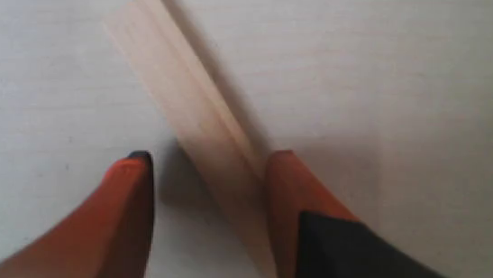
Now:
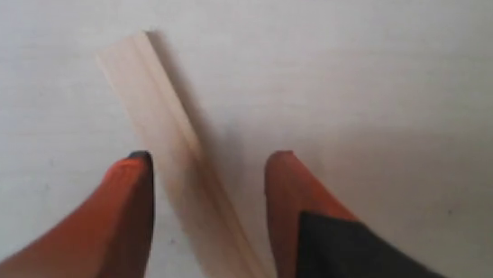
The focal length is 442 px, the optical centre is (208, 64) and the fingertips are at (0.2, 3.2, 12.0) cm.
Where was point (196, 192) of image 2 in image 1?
[231, 169]
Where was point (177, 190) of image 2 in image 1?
[209, 165]
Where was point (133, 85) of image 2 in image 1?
[151, 51]
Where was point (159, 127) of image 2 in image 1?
[183, 98]
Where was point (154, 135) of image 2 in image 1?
[179, 107]
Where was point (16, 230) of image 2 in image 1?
[38, 214]
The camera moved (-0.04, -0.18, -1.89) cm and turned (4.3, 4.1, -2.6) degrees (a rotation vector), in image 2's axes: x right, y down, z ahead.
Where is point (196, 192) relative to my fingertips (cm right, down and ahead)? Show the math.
Same point in image 1: (231, 169)
Lens distortion: small
Without the rotation = (231, 169) rotated by (-4.3, -4.1, 2.6) degrees = (194, 205)
Disparity in y = 205 - 192 = 13 px
Pixels from centre = 205 - 64 = 141 px
Depth = (focal length * move down - pixels from centre * move ahead) / disparity = (442 * (-0.18) - 141 * (-1.89)) / 13 = (-79.56 - (-266.49)) / 13 = 186.93 / 13 = 14.4 cm
Right of the camera = (x - centre x) * depth / focal length = (196 - 208) * 14.4 / 442 = -0.4 cm
Down from the camera = (y - centre y) * depth / focal length = (192 - 64) * 14.4 / 442 = 4.2 cm
Offset = (right, down, depth) - fingertips = (-0.4, 4.2, 14.4) - (0.2, 3.2, 12.0) = (-0.6, 1.0, 2.4) cm
Is that point where the fingertips would close? no
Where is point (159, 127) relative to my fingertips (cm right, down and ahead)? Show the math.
Same point in image 1: (183, 98)
Lens distortion: small, but the point shifts too little to triangulate reliably
Depth by eye ~ 14.3 cm
Right of the camera = (x - centre x) * depth / focal length = (159 - 208) * 14.3 / 442 = -1.6 cm
Down from the camera = (y - centre y) * depth / focal length = (127 - 64) * 14.3 / 442 = 2.0 cm
Offset = (right, down, depth) - fingertips = (-1.6, 2.0, 14.3) - (0.2, 3.2, 12.0) = (-1.8, -1.2, 2.3) cm
Is that point where the fingertips would close? no
